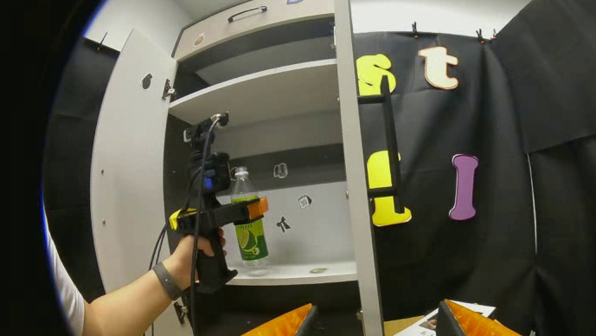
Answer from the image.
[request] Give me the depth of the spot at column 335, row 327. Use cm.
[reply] 51.2 cm
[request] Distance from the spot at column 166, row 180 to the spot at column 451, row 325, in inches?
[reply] 26.3 in
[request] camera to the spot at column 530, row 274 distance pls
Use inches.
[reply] 27.3 in
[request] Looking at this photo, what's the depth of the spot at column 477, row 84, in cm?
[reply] 87.8 cm
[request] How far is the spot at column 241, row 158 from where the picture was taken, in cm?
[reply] 77.5 cm
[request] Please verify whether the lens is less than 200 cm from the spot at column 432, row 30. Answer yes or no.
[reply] Yes
